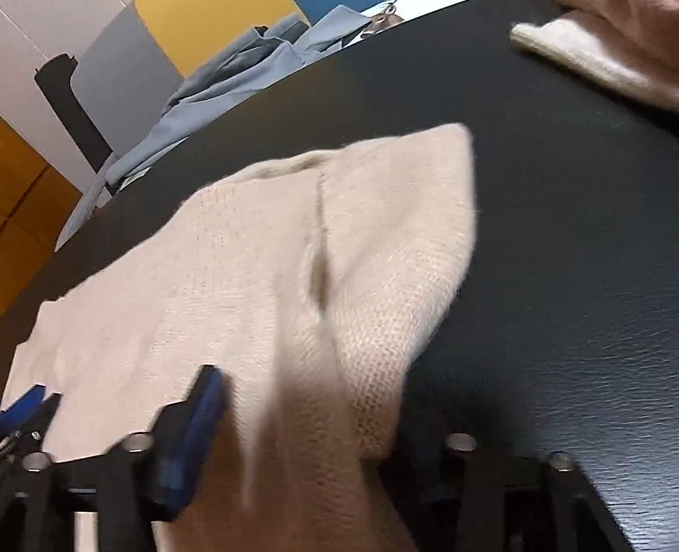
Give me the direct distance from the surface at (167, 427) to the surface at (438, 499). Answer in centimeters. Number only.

7

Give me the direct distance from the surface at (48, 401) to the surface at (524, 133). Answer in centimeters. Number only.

36

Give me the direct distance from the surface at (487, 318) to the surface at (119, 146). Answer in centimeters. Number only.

121

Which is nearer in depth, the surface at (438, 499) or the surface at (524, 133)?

surface at (438, 499)

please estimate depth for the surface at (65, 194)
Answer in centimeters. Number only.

125

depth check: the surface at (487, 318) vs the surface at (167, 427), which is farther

surface at (487, 318)

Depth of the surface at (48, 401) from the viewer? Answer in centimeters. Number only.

19

